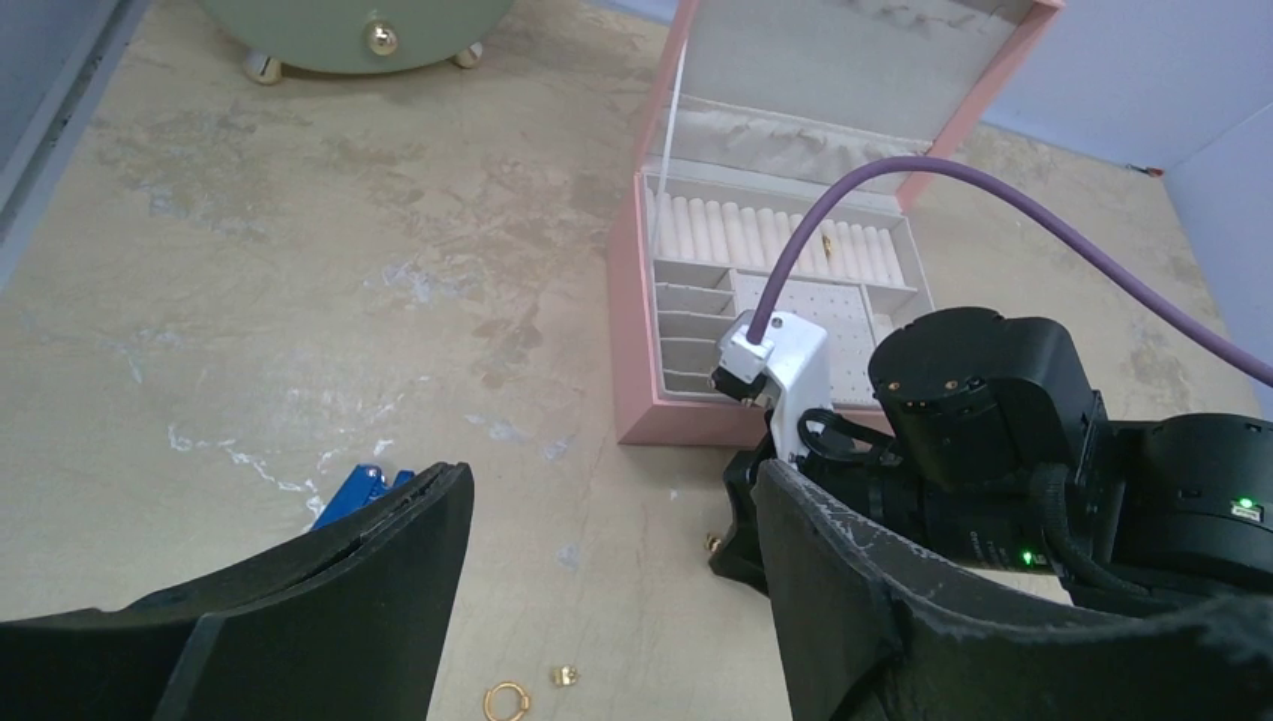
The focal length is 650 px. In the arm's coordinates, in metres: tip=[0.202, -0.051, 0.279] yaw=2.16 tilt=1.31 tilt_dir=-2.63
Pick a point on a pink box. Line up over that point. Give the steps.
Pink box: pixel (824, 86)
Going straight down, the gripper lands at: (492, 607)
Error right in the picture ≈ 0.170 m
Error up in the picture ≈ 0.321 m
Picture right, in the arm's axes = (cos(yaw), sin(yaw)) = (cos(2.16), sin(2.16)) = (-0.556, 0.831)
Picture up, in the arm's axes = (-sin(yaw), cos(yaw)) = (-0.831, -0.556)
Move = error right × picture right + error up × picture up = 0.170 × (-0.556, 0.831) + 0.321 × (-0.831, -0.556) = (-0.361, -0.037) m
New position = tip + move = (0.202, -0.051) + (-0.361, -0.037) = (-0.159, -0.088) m
Distance to move = √((-0.361)² + (-0.037)²) = 0.363 m
Lined up to begin with (within 0.02 m)? 0.363 ≥ 0.02, so no
